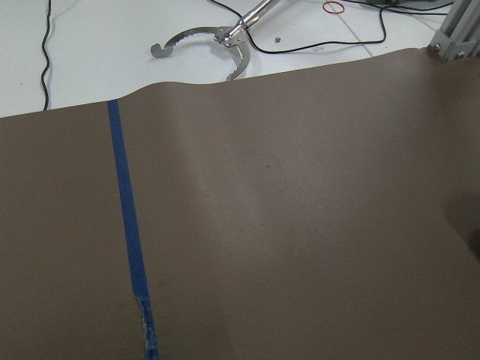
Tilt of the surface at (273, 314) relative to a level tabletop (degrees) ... 1°
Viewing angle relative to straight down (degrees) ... 35°
